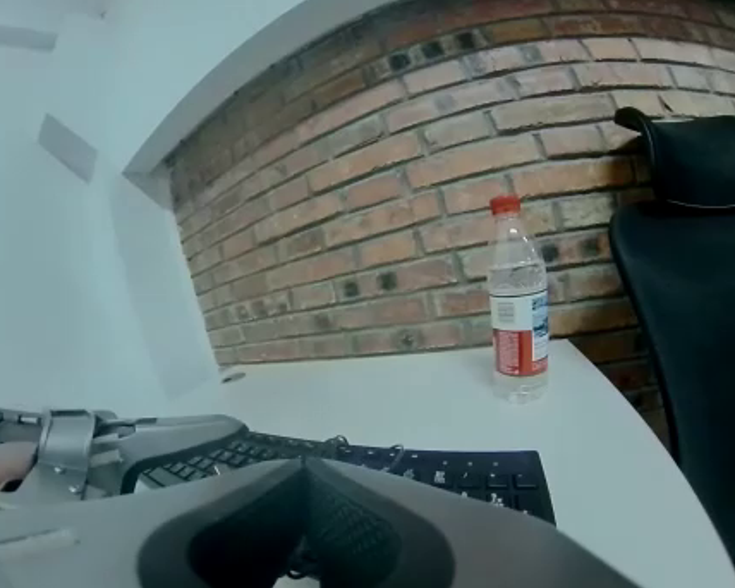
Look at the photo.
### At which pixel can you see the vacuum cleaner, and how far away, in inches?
I can't spot any vacuum cleaner.

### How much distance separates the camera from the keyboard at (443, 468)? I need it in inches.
6.8 in

